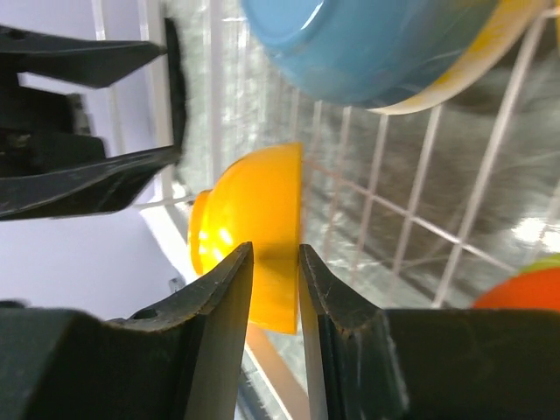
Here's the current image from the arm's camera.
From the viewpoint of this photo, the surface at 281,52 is 12.8 centimeters away.
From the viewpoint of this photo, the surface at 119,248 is 88.7 centimeters away.
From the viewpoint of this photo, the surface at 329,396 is 6.3 centimeters away.
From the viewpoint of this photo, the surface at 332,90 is 13.1 centimeters away.
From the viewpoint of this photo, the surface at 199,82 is 51.4 centimeters away.
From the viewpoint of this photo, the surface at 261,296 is 16.2 centimeters away.
